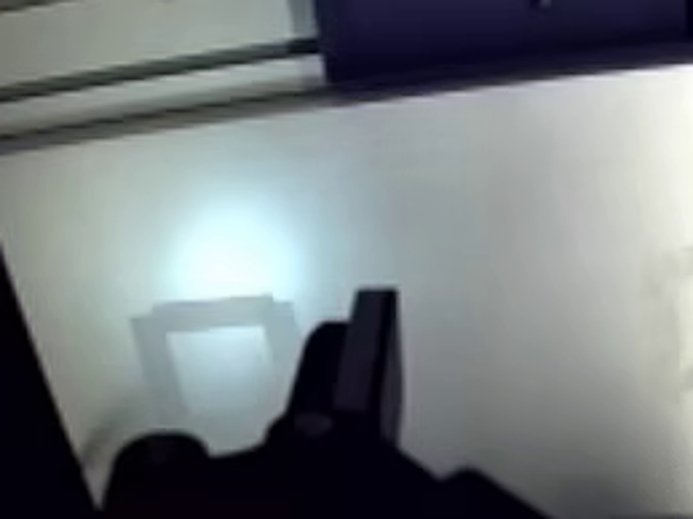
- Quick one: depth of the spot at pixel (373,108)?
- Depth: 52.4 cm.
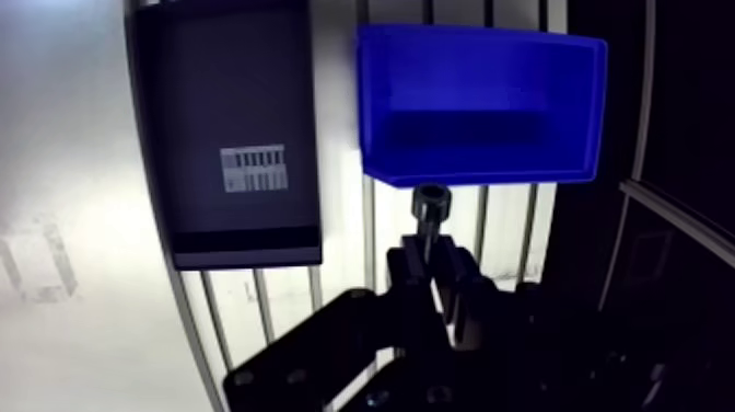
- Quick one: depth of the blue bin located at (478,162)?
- Depth: 28.9 cm.
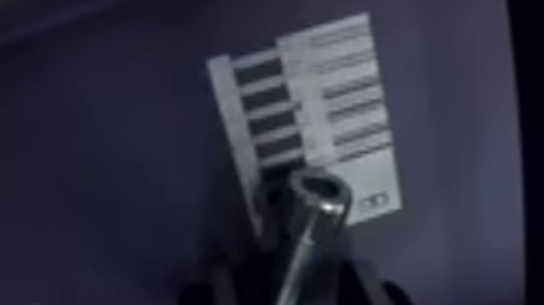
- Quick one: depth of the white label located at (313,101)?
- Depth: 16.4 cm.
